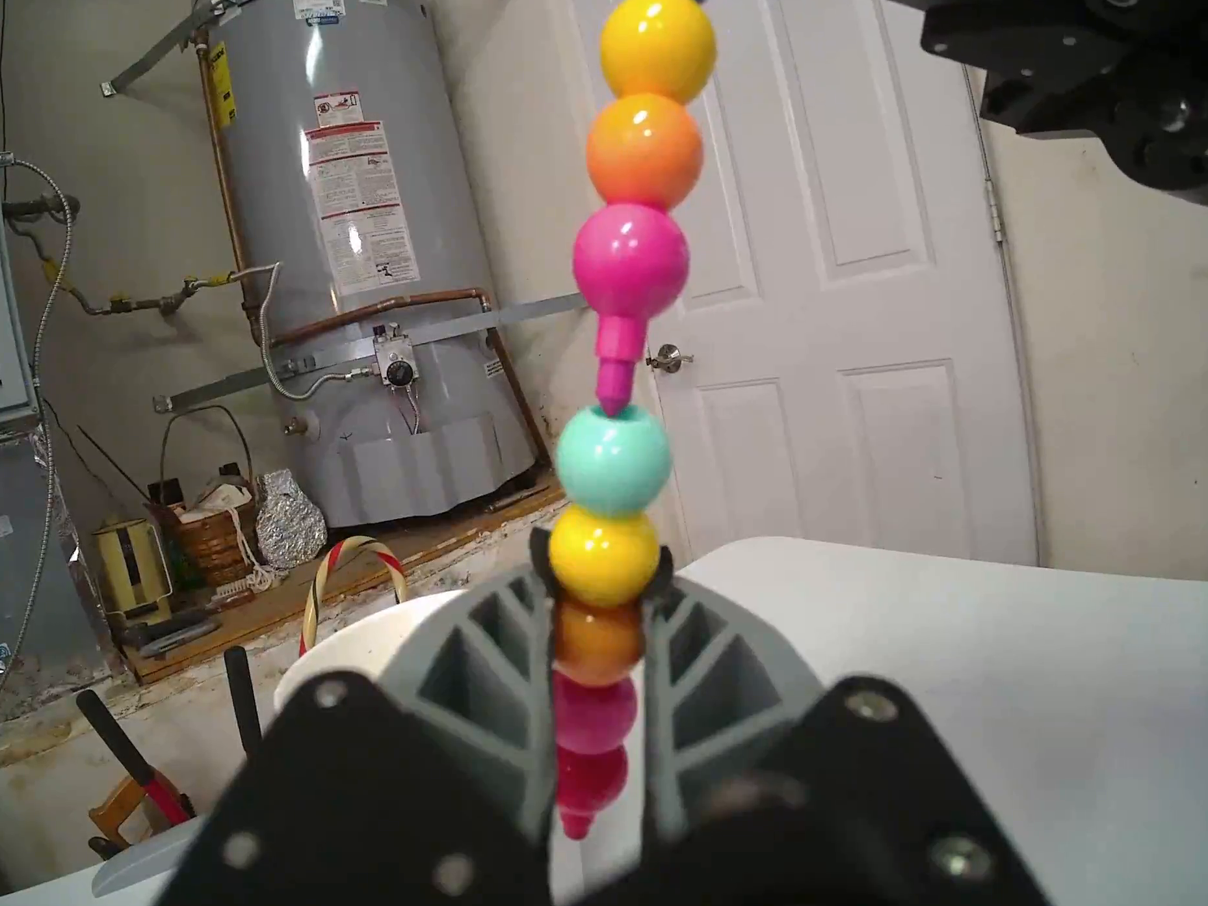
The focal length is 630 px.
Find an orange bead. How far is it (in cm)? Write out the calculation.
Location: (644, 151)
Opposite edges: (587, 142), (703, 158)
Size in pixels = sqrt((703 - 587)^2 + (158 - 142)^2) = 117 px
True size ≈ 1.8 cm
Distance from the camera = focal length * true size / size in pixels = 630 * 1.8 / 117 = 9.7 cm
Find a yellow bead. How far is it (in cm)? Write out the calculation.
Location: (656, 39)
Opposite edges: (601, 38), (715, 50)
Size in pixels = sqrt((715 - 601)^2 + (50 - 38)^2) = 115 px
True size ≈ 1.8 cm
Distance from the camera = focal length * true size / size in pixels = 630 * 1.8 / 115 = 9.9 cm
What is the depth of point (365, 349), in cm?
136.4
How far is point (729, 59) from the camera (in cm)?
125.0
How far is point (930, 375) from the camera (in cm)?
113.3
